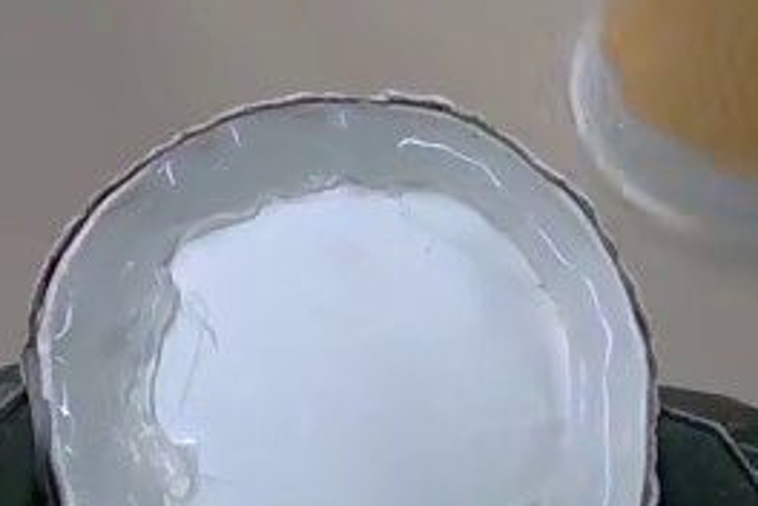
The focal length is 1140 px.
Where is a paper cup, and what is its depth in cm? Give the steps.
Location: (343, 380)
Edges: (46, 485), (652, 473)
Apparent span = sqrt((652 - 46)**2 + (485 - 473)**2) = 606 px
Physical span ~ 4.6 cm
Distance from the camera = focal length * physical span / apparent span = 1140 * 4.6 / 606 = 8.7 cm
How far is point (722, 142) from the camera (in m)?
0.203
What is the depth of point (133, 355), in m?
0.095
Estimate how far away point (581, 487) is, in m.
0.085
